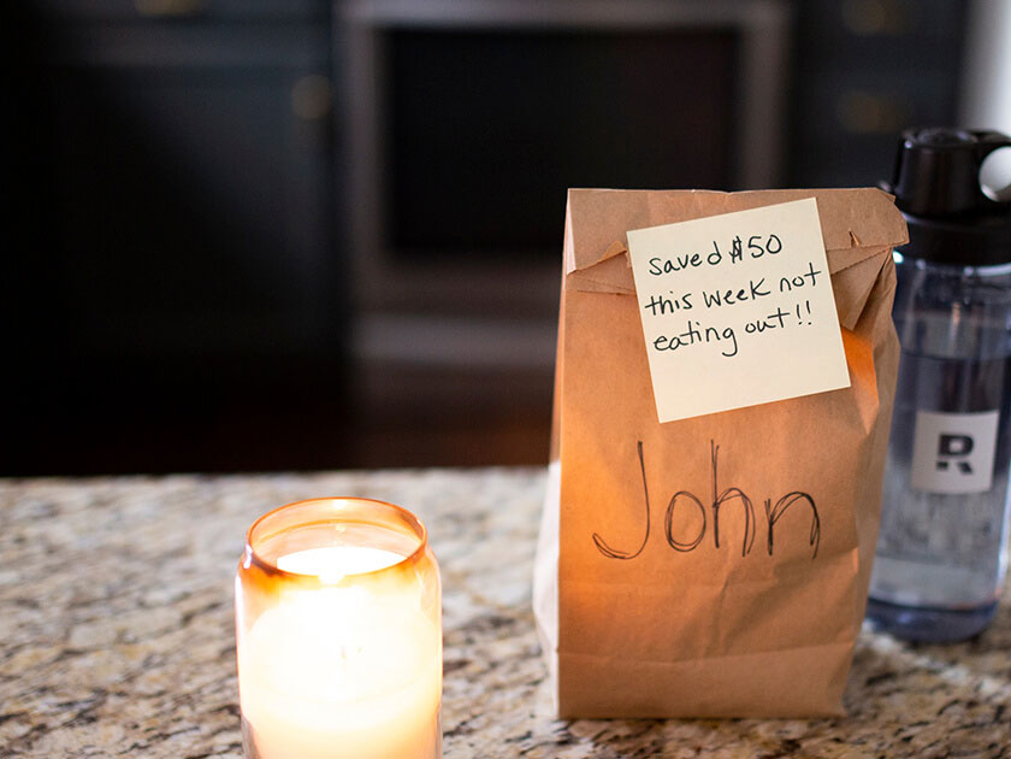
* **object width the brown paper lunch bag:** 13.4 cm.
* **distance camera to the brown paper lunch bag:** 77.6 cm.
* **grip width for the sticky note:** 8.2 cm.
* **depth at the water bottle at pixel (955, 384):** 84.6 cm.
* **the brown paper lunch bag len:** 21.4 cm.
